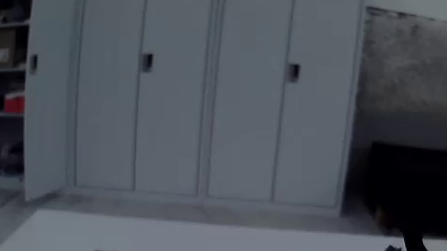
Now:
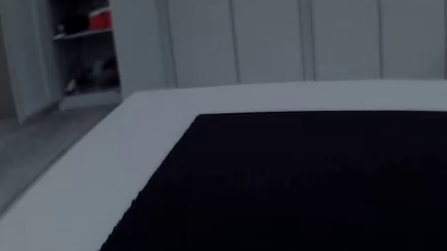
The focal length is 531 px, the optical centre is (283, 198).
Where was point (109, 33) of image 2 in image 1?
[20, 118]
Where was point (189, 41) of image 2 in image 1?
[93, 141]
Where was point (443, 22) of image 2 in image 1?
[341, 149]
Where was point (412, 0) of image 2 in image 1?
[312, 125]
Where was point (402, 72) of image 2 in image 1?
[293, 196]
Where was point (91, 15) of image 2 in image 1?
[7, 97]
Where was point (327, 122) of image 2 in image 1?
out of view
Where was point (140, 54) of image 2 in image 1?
[45, 147]
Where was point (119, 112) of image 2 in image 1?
[25, 230]
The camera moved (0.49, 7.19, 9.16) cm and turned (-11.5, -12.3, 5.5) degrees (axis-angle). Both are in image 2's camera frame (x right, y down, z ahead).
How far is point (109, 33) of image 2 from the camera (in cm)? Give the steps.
Match in image 1: (20, 118)
Lens distortion: too large to triangulate
Depth by eye ≈ 392.9 cm
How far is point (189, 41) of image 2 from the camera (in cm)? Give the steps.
Match in image 1: (93, 141)
Lens distortion: too large to triangulate
Depth by eye ≈ 351.6 cm
